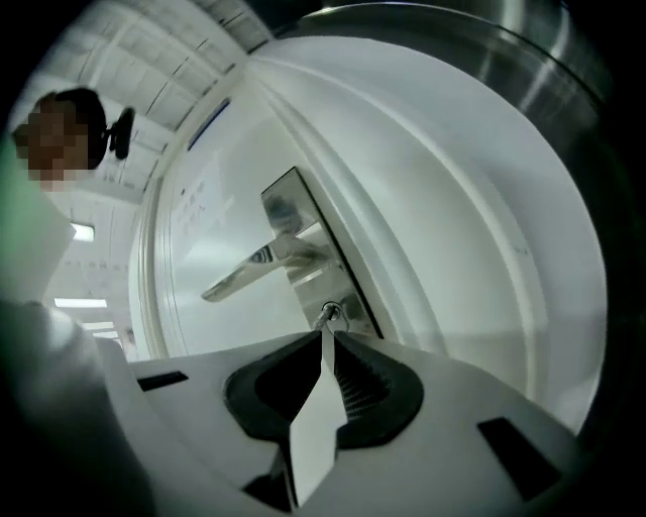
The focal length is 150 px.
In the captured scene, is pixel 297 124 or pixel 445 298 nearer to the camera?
pixel 445 298

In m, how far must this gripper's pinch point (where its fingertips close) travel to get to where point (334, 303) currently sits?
0.054

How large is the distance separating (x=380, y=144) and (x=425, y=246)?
0.100 meters

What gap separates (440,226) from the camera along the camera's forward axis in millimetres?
98

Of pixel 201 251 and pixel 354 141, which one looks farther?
pixel 201 251

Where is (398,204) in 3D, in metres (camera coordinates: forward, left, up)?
(0.115, -0.059, 0.043)

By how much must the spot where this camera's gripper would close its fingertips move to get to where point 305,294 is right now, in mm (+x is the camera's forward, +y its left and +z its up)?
(66, 17, 10)

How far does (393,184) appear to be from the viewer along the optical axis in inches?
4.55

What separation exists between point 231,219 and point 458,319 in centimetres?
33.7

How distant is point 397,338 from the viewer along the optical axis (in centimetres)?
13.4

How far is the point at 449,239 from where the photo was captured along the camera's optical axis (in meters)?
0.095

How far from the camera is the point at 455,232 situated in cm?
9.3

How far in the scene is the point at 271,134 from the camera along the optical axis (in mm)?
239

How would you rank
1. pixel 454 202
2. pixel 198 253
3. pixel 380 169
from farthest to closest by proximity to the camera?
pixel 198 253 > pixel 380 169 > pixel 454 202

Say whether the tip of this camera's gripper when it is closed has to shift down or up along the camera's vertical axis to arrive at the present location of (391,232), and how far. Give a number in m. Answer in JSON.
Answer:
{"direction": "up", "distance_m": 0.073}

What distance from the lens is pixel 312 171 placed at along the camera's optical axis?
0.191m

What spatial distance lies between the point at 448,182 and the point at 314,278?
157 mm

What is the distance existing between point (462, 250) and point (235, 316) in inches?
11.97

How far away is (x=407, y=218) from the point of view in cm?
11.1

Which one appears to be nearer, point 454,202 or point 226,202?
point 454,202

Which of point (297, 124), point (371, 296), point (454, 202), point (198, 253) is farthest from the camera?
point (198, 253)

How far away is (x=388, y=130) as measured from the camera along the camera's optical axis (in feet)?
0.368

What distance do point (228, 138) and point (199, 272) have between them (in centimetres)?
35.0

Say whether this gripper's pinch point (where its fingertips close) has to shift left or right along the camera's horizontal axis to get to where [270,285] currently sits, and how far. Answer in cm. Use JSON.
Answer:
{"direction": "left", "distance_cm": 7.1}

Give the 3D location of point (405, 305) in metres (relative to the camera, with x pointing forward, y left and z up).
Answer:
(0.116, -0.066, -0.040)

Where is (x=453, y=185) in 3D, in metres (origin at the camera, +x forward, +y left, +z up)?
(0.094, -0.102, 0.057)
